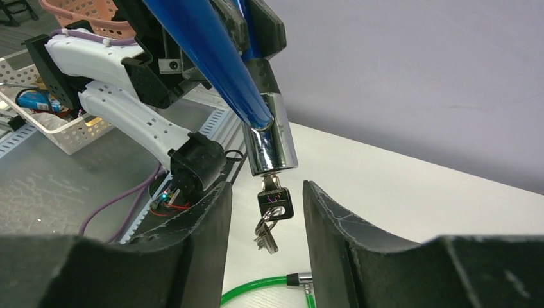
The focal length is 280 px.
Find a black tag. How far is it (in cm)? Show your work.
Position in the image: (274, 198)
Opposite edges: (260, 208), (291, 201)
Span in the image = √((291 − 260)² + (208 − 201)²) = 32 px
True span ≈ 1.6 cm
Distance = focal length × true span / span in the image = 280 × 1.6 / 32 = 14.0 cm
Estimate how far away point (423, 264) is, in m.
0.041
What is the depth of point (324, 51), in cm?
59.5
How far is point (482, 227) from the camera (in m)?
0.564
